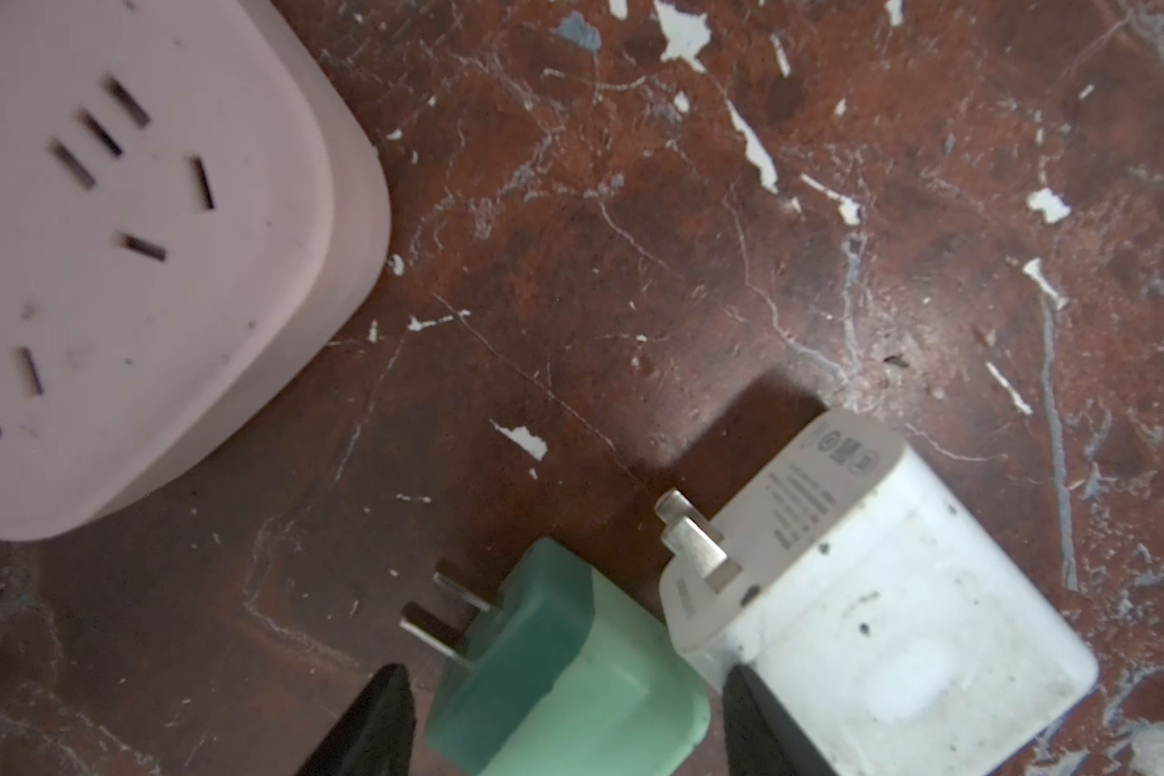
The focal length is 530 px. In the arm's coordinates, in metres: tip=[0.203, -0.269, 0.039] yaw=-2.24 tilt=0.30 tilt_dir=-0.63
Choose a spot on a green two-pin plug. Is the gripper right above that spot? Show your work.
Green two-pin plug: pixel (566, 695)
Where the gripper would land: (569, 674)
Gap right in the picture ≈ -0.001 m
Gap up in the picture ≈ -0.005 m
Picture right, in the arm's axes = (cos(yaw), sin(yaw)) = (cos(-2.24), sin(-2.24)) = (-0.620, -0.784)
Picture up, in the arm's axes = (-sin(yaw), cos(yaw)) = (0.784, -0.620)
Move = gap right * picture right + gap up * picture up = -0.001 * (-0.620, -0.784) + (-0.005) * (0.784, -0.620) = (-0.003, 0.004) m
New position = tip + move = (0.203, -0.269) + (-0.003, 0.004) = (0.200, -0.265) m
Distance to move = sqrt((-0.003)^2 + 0.004^2) = 0.005 m
Lined up (within 0.02 m)? 0.005 < 0.02, so yes
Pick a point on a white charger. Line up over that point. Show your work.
White charger: pixel (878, 645)
Where the gripper would land: (569, 674)
Gap right in the picture ≈ 0.054 m
Gap up in the picture ≈ 0.009 m
Picture right, in the arm's axes = (cos(yaw), sin(yaw)) = (cos(-2.24), sin(-2.24)) = (-0.620, -0.784)
Picture up, in the arm's axes = (-sin(yaw), cos(yaw)) = (0.784, -0.620)
Move = gap right * picture right + gap up * picture up = 0.054 * (-0.620, -0.784) + 0.009 * (0.784, -0.620) = (-0.026, -0.048) m
New position = tip + move = (0.203, -0.269) + (-0.026, -0.048) = (0.177, -0.317) m
Distance to move = sqrt((-0.026)^2 + (-0.048)^2) = 0.055 m
Lined up before moving (within 0.02 m)? 0.055 >= 0.02, so no
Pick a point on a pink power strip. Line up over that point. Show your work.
Pink power strip: pixel (63, 210)
Where the gripper would land: (569, 674)
Gap right in the picture ≈ -0.078 m
Gap up in the picture ≈ 0.079 m
Picture right, in the arm's axes = (cos(yaw), sin(yaw)) = (cos(-2.24), sin(-2.24)) = (-0.620, -0.784)
Picture up, in the arm's axes = (-sin(yaw), cos(yaw)) = (0.784, -0.620)
Move = gap right * picture right + gap up * picture up = -0.078 * (-0.620, -0.784) + 0.079 * (0.784, -0.620) = (0.110, 0.012) m
New position = tip + move = (0.203, -0.269) + (0.110, 0.012) = (0.313, -0.257) m
Distance to move = sqrt(0.110^2 + 0.012^2) = 0.111 m
Lined up before moving (within 0.02 m)? 0.111 >= 0.02, so no
